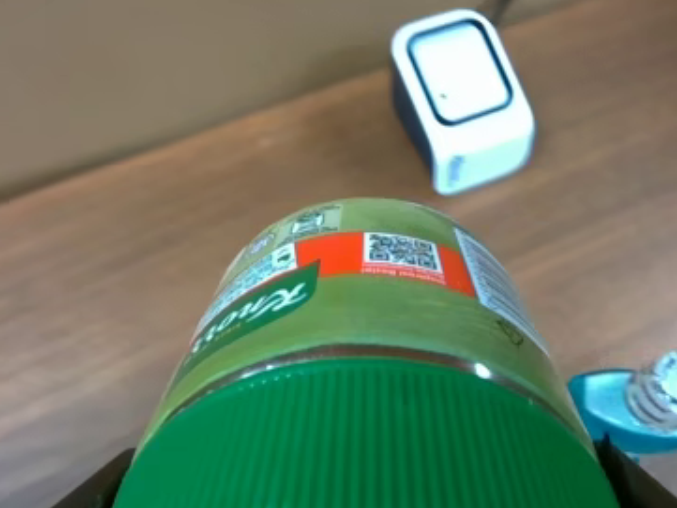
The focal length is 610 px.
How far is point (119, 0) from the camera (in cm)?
42.3
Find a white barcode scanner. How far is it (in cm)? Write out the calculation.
Location: (464, 109)
Endpoints: (423, 19), (494, 178)
Span in pixels = √((494 - 423)² + (178 - 19)²) = 174 px
Physical span ≈ 14.2 cm
Distance from the camera = focal length × physical span / span in pixels = 610 × 14.2 / 174 = 49.8 cm
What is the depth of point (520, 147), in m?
0.50
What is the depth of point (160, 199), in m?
0.52
